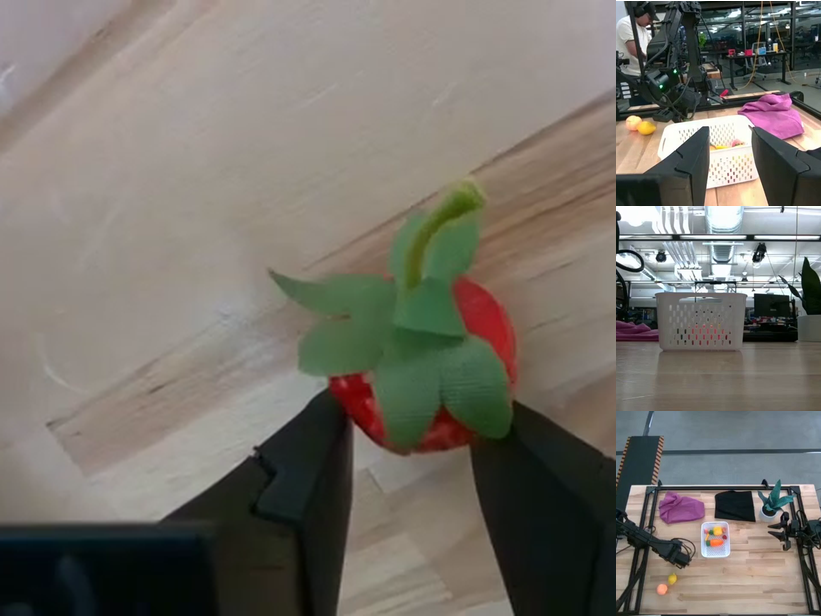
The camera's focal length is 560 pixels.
[request] What translation, sideways and vertical only, points the jaws at the red strawberry near x=429, y=385? [centimetres] Count right and up as positive.
[reply] +0.0, +1.6
[request] Camera-to-red strawberry near x=429, y=385 range? [centimetres]
[reply] 8.4
